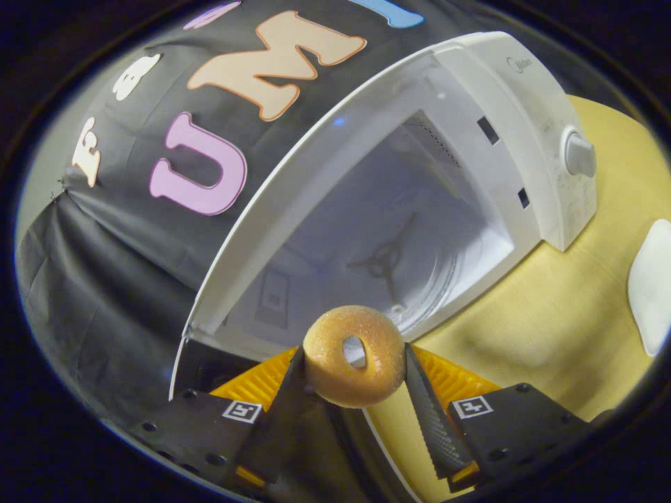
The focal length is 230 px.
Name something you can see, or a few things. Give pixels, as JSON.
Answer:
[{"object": "microwave", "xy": [519, 133]}, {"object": "doughnut", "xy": [354, 355]}, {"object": "door", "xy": [211, 363]}, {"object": "white plate", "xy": [657, 283]}]

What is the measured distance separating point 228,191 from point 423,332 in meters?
0.572

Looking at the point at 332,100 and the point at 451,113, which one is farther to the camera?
the point at 332,100

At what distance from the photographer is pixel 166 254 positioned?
63.7 centimetres

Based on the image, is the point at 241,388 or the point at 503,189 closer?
the point at 241,388

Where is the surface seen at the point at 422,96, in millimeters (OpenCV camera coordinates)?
(47, -101, 90)

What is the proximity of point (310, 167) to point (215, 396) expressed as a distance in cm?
14.0

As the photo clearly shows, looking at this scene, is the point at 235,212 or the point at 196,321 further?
the point at 235,212

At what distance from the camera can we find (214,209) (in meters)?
0.562

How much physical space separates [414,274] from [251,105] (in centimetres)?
53.3

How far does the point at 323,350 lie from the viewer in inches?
4.76

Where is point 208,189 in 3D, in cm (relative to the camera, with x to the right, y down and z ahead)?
(-35.0, -19.2, 51.9)

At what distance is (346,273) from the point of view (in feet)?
1.268

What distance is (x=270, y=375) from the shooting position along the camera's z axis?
0.099 meters

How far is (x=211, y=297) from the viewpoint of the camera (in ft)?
0.555

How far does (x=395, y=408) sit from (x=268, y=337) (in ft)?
0.661

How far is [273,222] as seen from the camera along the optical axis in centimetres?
13.6

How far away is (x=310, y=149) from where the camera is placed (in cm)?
11.0
